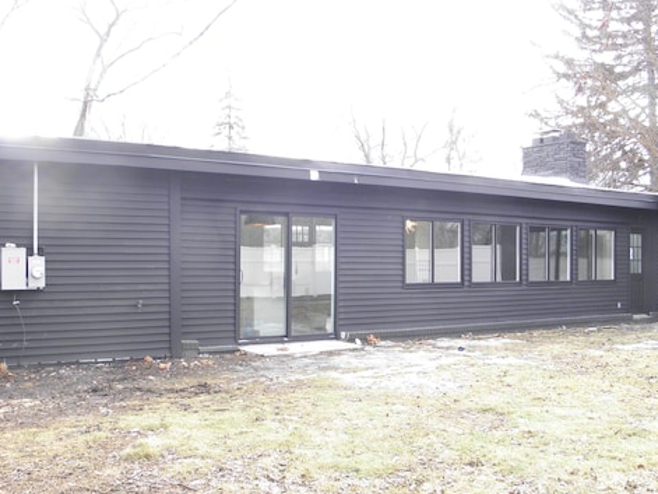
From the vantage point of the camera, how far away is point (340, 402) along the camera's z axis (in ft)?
17.9

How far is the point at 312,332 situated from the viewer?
30.8 ft

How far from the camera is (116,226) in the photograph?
777 cm

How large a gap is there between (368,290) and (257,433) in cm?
551

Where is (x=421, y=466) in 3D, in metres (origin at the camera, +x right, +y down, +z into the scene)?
(0.53, 1.27, 3.75)

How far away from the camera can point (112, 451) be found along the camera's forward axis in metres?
4.06

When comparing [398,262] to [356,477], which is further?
[398,262]

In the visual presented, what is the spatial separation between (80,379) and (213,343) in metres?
2.07

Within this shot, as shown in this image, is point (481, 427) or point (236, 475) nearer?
point (236, 475)

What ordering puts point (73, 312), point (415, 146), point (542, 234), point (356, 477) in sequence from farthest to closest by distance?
point (415, 146), point (542, 234), point (73, 312), point (356, 477)

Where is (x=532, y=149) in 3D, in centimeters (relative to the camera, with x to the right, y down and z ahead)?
(476, -227, 1539)

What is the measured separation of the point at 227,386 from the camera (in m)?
6.23

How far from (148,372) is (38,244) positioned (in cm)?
190

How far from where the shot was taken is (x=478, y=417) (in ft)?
16.1

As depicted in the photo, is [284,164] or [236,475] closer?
[236,475]

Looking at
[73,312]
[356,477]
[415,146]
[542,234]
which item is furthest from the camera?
[415,146]

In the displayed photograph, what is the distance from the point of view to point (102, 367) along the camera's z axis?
7429 mm

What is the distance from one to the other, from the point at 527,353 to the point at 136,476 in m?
6.13

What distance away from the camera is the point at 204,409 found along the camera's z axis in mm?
5253

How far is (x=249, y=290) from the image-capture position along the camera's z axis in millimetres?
8764

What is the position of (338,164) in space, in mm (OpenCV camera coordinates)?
(134, -1119, 9001)

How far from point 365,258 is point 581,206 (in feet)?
17.2

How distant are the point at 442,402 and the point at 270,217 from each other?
4293mm
